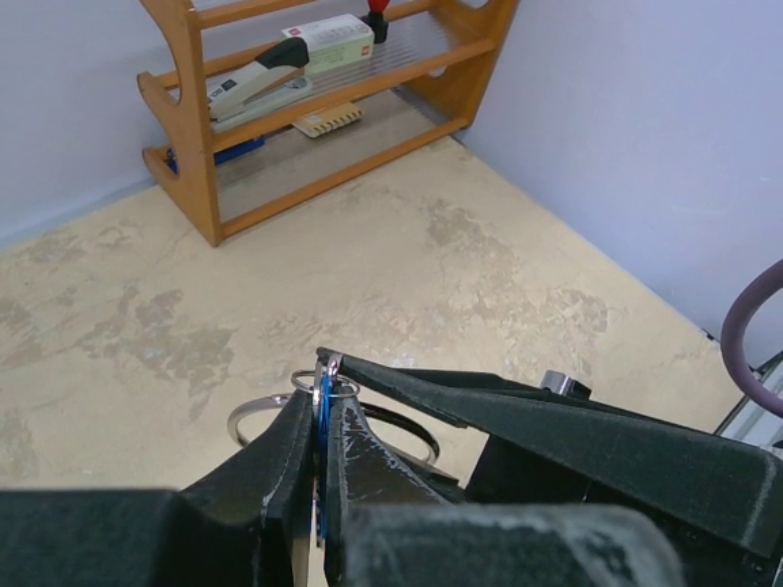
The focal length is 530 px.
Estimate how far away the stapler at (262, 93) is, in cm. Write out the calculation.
Physical size: about 5.4 cm
Edges: (249, 64), (270, 111)
Apparent size = sqrt((270 - 249)^2 + (111 - 64)^2) = 51 px
Distance from the camera = focal length * physical size / apparent size = 530 * 5.4 / 51 = 56.1 cm
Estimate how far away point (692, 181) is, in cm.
66.1
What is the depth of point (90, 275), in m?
0.643
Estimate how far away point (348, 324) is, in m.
0.640
